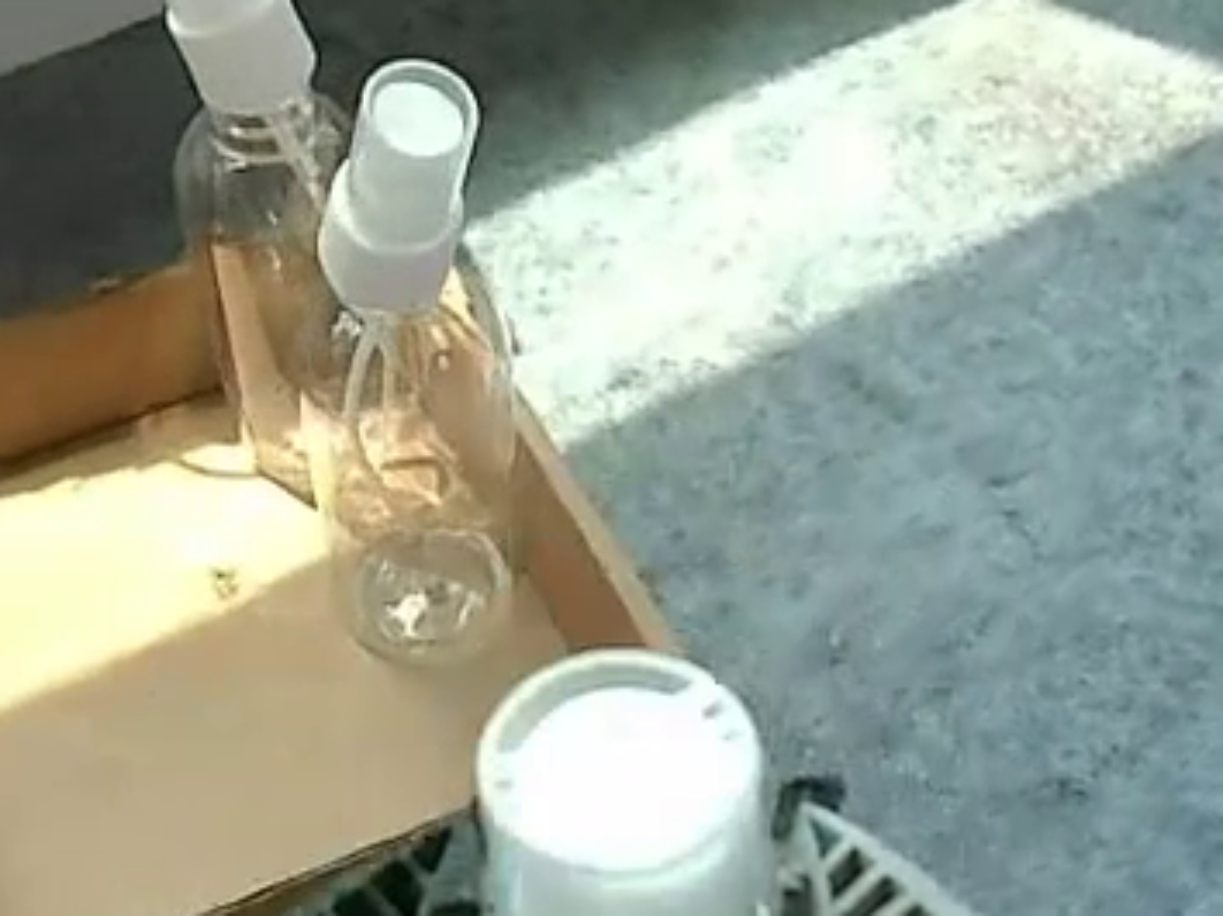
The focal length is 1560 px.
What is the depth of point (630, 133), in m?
0.44
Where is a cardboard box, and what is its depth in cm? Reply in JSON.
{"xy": [101, 724], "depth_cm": 33.5}
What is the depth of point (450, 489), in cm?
31.6
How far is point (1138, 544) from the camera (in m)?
0.36
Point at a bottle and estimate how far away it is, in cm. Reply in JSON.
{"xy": [405, 388], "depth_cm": 28.6}
